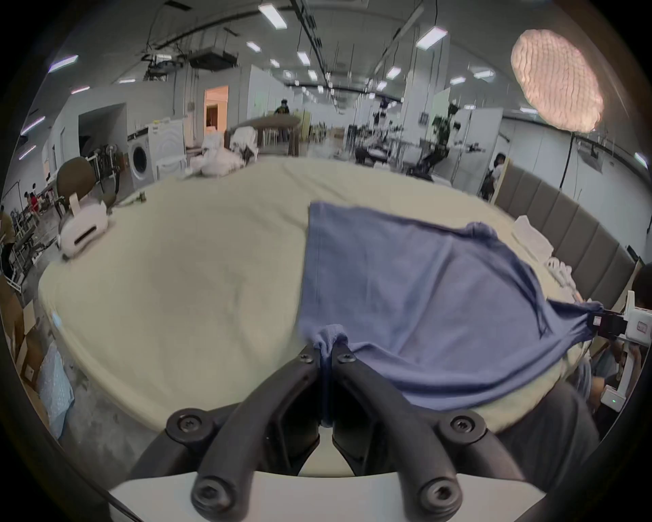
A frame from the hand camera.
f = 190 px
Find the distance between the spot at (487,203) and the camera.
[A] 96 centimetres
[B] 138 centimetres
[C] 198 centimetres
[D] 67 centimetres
A
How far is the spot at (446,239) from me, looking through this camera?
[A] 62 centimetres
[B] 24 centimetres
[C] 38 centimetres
C
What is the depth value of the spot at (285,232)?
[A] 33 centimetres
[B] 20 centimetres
A
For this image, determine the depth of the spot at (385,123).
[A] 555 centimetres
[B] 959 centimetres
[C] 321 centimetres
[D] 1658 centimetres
C
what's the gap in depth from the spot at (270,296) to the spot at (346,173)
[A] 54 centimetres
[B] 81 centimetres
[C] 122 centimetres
A
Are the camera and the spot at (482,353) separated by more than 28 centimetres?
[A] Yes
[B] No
B
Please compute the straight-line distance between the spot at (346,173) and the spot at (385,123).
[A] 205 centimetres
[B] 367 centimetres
B
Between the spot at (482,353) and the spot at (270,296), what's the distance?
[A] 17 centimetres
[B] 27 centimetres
B
